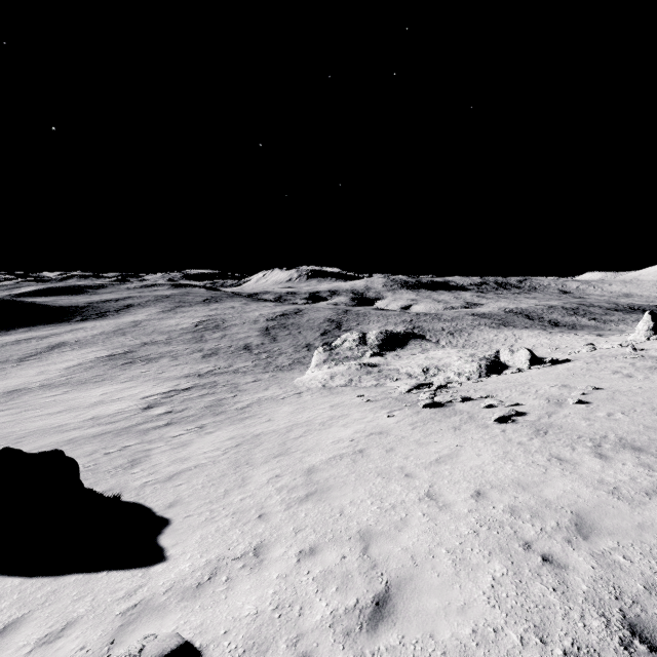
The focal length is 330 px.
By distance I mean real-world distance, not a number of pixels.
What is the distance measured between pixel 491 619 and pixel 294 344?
61.8 m

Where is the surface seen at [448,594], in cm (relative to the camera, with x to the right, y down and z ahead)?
(177, 395, 487)

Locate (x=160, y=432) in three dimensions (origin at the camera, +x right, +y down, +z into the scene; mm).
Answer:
(-9524, 5913, 18641)

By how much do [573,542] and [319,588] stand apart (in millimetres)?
4413

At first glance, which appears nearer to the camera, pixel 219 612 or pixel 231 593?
pixel 219 612

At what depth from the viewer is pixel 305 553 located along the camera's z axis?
6371mm

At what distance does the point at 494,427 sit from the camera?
12602 mm

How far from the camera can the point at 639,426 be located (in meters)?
10.7

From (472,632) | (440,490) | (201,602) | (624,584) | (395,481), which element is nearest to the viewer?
(472,632)

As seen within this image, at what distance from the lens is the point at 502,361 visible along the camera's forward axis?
30438 millimetres

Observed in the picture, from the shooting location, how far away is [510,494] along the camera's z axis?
296 inches

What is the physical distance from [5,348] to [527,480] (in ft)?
313

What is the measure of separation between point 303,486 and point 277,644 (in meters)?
5.11

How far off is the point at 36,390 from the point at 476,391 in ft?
155

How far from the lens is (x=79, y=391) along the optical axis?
35.7 meters

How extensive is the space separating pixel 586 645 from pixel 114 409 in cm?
3041

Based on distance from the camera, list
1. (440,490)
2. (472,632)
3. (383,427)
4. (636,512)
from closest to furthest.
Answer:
(472,632)
(636,512)
(440,490)
(383,427)

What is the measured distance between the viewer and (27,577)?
6832mm

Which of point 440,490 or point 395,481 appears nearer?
point 440,490

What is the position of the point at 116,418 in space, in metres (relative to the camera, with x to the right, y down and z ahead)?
(-15.00, 6.36, 23.25)

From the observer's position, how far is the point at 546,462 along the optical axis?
8961 millimetres

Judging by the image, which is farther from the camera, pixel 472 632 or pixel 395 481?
pixel 395 481

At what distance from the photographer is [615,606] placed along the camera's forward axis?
4371 mm
